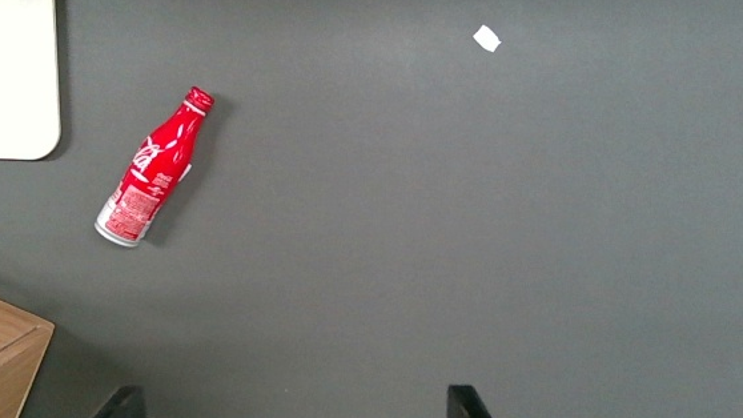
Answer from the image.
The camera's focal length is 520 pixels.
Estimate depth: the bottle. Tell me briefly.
I'd estimate 0.529 meters.
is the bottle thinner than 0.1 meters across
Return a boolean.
True
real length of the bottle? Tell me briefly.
It's 0.186 meters long.
